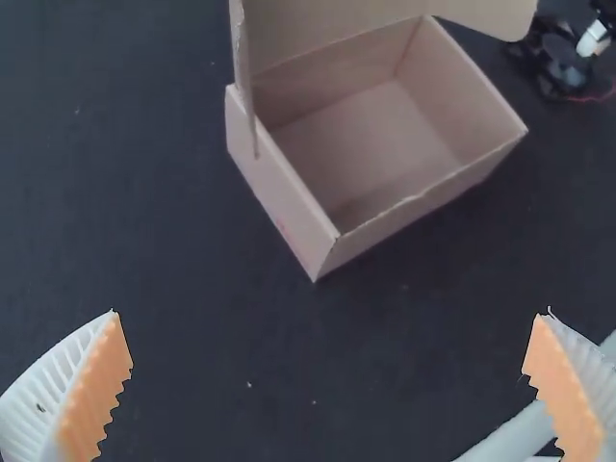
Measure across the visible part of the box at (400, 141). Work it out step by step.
True size ≈ 21.6 cm
Edge pixels: (226, 141), (520, 141)
Size in the image = 520 - 226 = 294 px
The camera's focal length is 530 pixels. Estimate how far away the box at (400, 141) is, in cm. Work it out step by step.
Distance = focal length × true size / size in the image = 530 × 21.6 / 294 = 38.9 cm
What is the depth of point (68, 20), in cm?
43.0
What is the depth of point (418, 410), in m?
0.364
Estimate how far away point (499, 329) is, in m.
0.397
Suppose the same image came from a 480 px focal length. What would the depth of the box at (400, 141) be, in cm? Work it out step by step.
Distance = focal length × true size / size in the image = 480 × 21.6 / 294 = 35.3 cm
